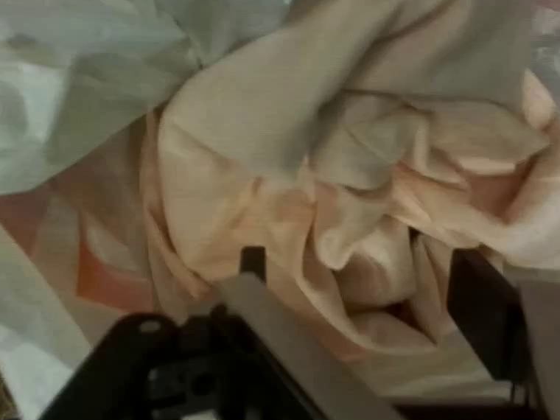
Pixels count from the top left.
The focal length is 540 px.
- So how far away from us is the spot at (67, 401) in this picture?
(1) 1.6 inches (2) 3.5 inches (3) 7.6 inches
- 2
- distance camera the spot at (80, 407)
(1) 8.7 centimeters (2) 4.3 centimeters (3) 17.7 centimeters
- 1
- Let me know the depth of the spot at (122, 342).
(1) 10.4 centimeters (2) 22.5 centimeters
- 1
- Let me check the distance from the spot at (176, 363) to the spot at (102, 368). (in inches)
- 0.6 inches
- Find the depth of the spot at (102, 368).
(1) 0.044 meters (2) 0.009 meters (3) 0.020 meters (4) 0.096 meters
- 4
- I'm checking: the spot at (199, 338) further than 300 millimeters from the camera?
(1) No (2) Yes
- 1
